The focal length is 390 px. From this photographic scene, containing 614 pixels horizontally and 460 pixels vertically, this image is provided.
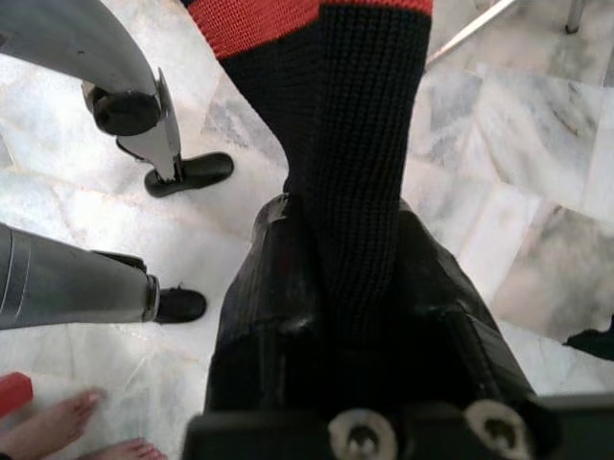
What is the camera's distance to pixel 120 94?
1.448 ft

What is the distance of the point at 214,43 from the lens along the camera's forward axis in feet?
0.303

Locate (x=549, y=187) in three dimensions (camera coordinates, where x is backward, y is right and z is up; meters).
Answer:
(-0.903, 0.569, 0.090)

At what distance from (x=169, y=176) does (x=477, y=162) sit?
0.684 metres

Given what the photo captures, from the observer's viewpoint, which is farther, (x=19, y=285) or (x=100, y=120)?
(x=100, y=120)

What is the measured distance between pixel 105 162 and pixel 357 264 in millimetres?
901

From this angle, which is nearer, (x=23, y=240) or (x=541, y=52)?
(x=23, y=240)

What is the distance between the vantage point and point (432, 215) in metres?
0.866

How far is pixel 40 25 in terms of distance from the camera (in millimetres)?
322

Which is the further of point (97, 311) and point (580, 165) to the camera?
point (580, 165)

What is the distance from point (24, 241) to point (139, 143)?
0.254 meters

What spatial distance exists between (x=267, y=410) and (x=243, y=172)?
0.806 meters

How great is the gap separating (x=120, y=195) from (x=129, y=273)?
0.433 metres

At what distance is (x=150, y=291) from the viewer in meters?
0.500

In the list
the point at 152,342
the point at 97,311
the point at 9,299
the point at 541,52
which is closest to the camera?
the point at 9,299

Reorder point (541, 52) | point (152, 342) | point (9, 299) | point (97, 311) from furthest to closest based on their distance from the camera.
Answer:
1. point (541, 52)
2. point (152, 342)
3. point (97, 311)
4. point (9, 299)

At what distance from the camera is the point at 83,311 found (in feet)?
1.250

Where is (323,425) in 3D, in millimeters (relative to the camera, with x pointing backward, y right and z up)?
(-57, 2, -30)

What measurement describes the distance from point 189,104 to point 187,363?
1.827ft

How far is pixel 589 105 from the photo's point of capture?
946mm

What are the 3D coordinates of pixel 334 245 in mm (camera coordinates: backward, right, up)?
(-60, 4, -3)

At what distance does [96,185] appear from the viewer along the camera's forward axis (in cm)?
82.1

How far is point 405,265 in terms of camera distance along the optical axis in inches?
2.43
